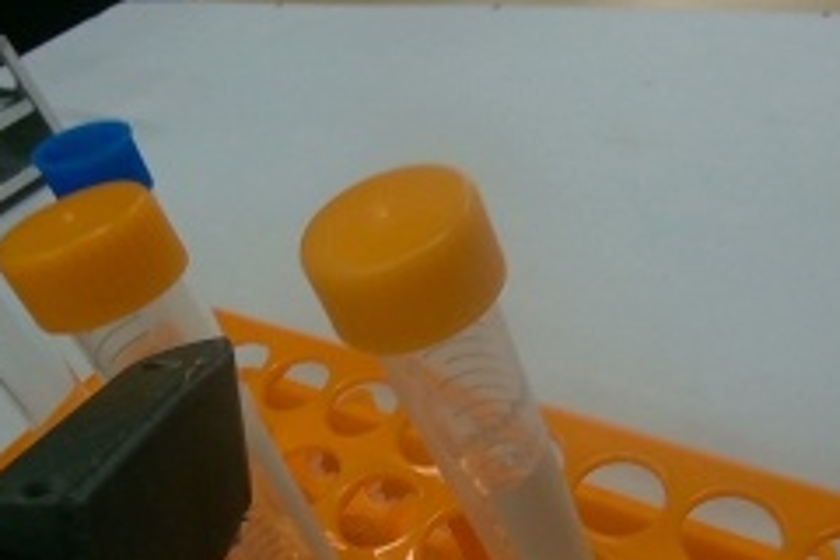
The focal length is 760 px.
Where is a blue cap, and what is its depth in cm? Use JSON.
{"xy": [85, 155], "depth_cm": 12.4}
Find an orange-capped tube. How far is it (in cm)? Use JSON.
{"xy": [400, 253], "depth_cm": 7.9}
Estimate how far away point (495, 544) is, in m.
0.119
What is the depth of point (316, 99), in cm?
44.0
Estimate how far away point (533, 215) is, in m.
0.314
